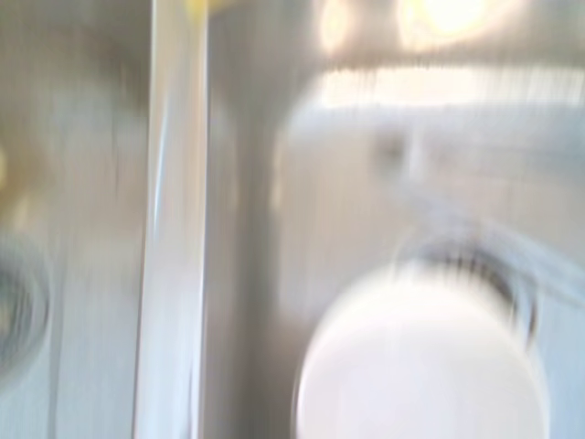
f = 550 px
Looking at this photo, what's the depth of the surface at (568, 30) (centimeters)?
Answer: Its depth is about 51 cm.
How far is the surface at (141, 61) located from the surface at (568, 30) (centimeters)?
Answer: I'd say 39 cm.
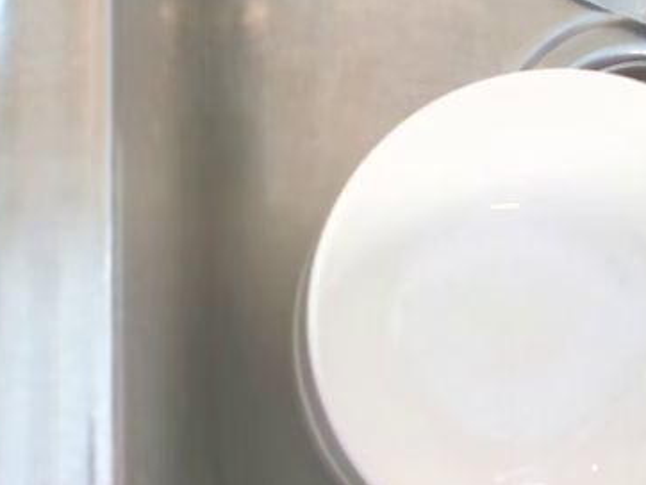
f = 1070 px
Looking at this photo, what's the depth of the surface at (266, 68) (centimeters)?
Answer: Its depth is about 44 cm.
How far is the surface at (2, 173) located from the surface at (266, 198) (centimeters)?
Answer: I'd say 21 cm.
